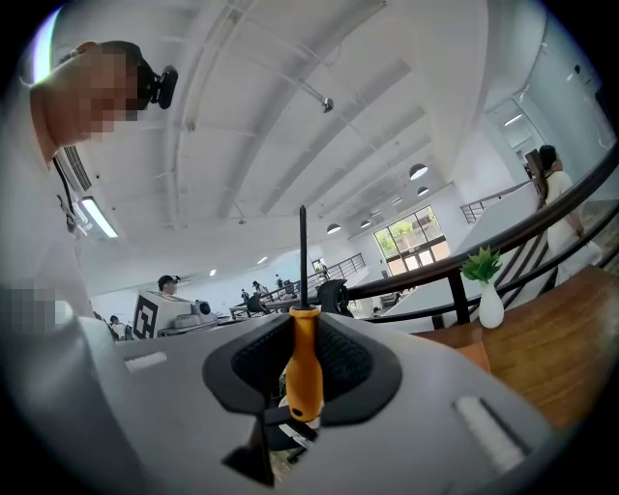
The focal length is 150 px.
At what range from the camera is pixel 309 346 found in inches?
3.98

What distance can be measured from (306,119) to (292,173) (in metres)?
1.568

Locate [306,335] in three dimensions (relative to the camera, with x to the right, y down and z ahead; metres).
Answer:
(0.000, 0.072, 0.103)

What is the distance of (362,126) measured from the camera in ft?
9.235

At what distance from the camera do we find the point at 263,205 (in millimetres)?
4793

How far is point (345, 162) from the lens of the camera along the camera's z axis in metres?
4.097

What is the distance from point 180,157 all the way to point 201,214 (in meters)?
2.292

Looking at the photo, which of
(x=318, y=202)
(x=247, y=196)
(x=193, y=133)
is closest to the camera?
(x=193, y=133)

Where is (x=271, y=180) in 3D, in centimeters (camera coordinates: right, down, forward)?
(-94.8, -172.4, 376.8)

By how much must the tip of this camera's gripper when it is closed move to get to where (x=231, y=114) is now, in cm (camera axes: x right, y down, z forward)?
(-115.5, -207.0, 159.4)

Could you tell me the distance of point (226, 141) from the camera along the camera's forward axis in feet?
6.973

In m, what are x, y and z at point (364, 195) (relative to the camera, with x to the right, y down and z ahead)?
(2.536, -2.080, 5.985)

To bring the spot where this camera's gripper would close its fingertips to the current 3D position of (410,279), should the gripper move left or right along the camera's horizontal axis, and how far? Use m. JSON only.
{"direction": "right", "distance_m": 0.515}

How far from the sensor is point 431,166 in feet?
14.910

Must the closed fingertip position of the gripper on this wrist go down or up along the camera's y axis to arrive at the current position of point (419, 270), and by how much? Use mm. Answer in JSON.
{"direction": "down", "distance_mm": 76}

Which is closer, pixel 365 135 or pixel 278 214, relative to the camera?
pixel 365 135

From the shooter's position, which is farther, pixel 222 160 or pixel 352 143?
pixel 352 143

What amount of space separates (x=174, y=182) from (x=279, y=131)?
2.179 metres

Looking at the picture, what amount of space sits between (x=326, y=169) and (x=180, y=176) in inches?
145.86

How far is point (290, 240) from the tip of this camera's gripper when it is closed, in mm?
5809

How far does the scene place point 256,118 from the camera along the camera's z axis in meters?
1.962

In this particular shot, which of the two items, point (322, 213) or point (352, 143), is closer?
point (352, 143)

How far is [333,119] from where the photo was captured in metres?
2.551

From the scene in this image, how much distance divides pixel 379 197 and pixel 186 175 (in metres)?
7.226

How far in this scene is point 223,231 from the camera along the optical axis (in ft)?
13.893

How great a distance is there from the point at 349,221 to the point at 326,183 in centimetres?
292.1

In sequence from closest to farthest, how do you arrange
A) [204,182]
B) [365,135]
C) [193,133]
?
1. [193,133]
2. [204,182]
3. [365,135]
